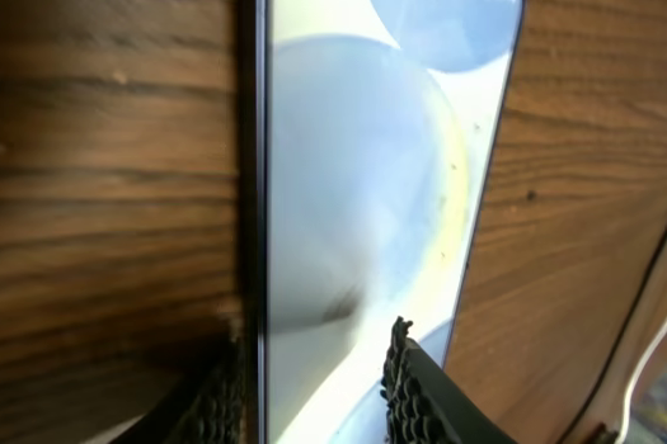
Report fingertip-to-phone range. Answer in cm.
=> roughly 6.3 cm
